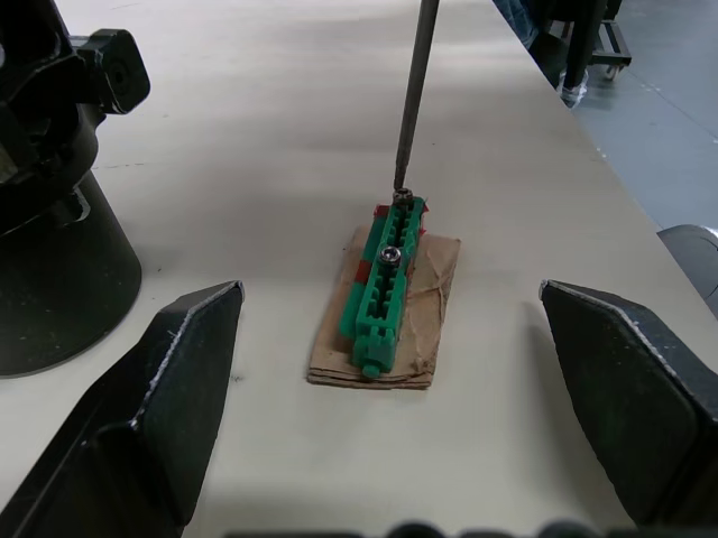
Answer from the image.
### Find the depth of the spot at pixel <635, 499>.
Estimated at 6.7 centimeters.

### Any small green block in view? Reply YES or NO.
YES

